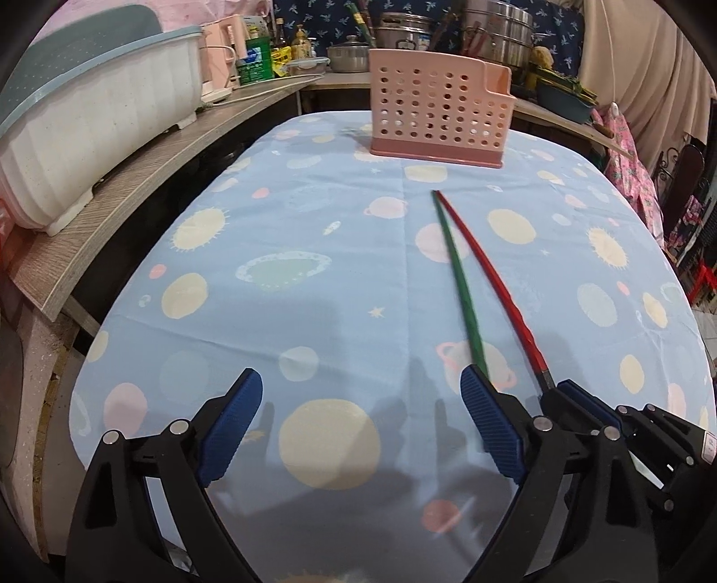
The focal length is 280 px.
the spot at (577, 167)/the spot at (350, 222) farther from lens - the spot at (577, 167)
3D dist the spot at (258, 437) to the spot at (323, 502) - 50 mm
the spot at (402, 286) z distance from camera - 192 mm
the spot at (218, 323) range from camera - 177 mm
distance from the spot at (350, 222) to the spot at (402, 286) - 83 mm
the spot at (258, 437) observed depth - 129 mm
depth at the spot at (232, 273) - 205 mm
the spot at (323, 502) camera depth - 107 mm
